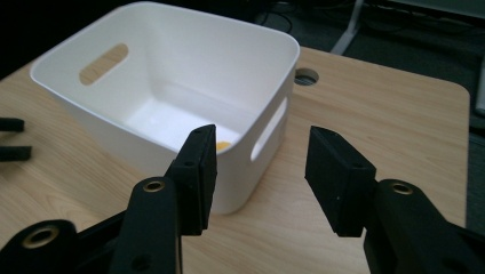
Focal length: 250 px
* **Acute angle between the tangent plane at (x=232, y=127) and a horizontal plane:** 7 degrees
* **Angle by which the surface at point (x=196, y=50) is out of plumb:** 6 degrees
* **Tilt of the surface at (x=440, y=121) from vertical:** 90 degrees
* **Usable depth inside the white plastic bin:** 14.5 cm
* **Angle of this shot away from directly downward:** 37 degrees
